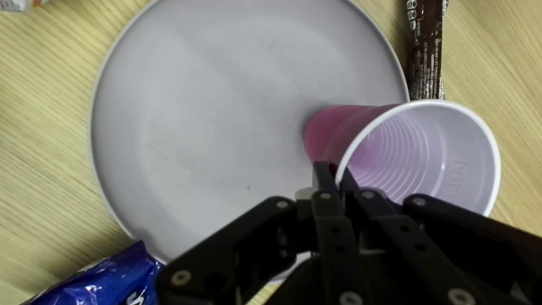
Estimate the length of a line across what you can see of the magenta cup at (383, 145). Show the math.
Physical size: about 13.5 cm
Opposite edges: (303, 134), (500, 163)
Size in pixels = sqrt((500 - 303)^2 + (163 - 134)^2) = 199 px
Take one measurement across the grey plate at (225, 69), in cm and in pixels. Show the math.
Physical size: about 25.3 cm
Opposite edges: (94, 166), (372, 22)
Size in pixels = sqrt((372 - 94)^2 + (166 - 22)^2) = 313 px
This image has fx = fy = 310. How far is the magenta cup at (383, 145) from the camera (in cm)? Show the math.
Distance = focal length * physical size / size in pixels = 310 * 13.5 / 199 = 21.0 cm
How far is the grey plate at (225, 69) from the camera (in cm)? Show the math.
Distance = focal length * physical size / size in pixels = 310 * 25.3 / 313 = 25.1 cm
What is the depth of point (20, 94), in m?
0.228
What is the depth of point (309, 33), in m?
0.254
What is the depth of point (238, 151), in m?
0.269
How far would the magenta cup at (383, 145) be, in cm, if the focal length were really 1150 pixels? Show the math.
Distance = focal length * physical size / size in pixels = 1150 * 13.5 / 199 = 78.0 cm
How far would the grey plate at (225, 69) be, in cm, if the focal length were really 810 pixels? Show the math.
Distance = focal length * physical size / size in pixels = 810 * 25.3 / 313 = 65.5 cm
